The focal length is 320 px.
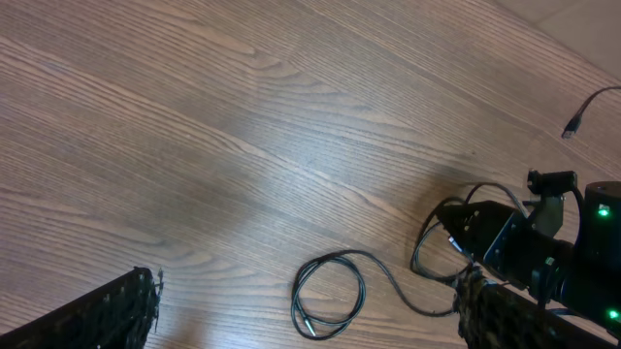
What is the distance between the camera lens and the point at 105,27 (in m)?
0.393

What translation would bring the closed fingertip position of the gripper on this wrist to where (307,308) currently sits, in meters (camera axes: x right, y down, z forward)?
(-0.005, 0.161, 0.363)

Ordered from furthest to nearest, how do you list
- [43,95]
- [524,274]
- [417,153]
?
1. [417,153]
2. [43,95]
3. [524,274]

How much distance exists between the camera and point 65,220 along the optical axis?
389mm

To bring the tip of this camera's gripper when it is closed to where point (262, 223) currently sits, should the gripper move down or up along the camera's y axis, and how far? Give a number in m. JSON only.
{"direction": "down", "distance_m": 0.034}

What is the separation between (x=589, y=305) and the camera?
26.6cm

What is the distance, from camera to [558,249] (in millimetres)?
300

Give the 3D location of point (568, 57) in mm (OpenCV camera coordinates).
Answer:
(450, -206, 548)

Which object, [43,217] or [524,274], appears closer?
[524,274]

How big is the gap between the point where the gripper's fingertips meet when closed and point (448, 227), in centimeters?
34.4

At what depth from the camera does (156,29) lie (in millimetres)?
406

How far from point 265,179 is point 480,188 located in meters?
0.351

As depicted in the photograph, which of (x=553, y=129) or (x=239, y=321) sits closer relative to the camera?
(x=239, y=321)

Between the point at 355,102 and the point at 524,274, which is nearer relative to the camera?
the point at 524,274

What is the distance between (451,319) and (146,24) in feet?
2.051

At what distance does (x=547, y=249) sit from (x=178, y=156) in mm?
433

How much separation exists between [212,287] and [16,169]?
27.7 centimetres

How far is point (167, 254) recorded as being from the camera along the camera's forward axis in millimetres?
415

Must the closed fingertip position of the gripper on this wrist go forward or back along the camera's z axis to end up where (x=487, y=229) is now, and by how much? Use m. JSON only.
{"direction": "forward", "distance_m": 0.244}

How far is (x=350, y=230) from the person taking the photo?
0.469m

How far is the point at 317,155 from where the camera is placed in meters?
0.455

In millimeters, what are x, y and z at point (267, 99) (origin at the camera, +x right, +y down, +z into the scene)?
(-61, -105, 438)

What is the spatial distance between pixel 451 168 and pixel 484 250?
0.658 feet

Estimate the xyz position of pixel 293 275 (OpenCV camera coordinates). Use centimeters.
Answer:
(-2.6, 14.5, 45.2)

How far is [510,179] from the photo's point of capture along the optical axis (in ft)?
1.732

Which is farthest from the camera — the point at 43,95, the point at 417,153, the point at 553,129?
the point at 553,129

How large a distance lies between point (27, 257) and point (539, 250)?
0.578 metres
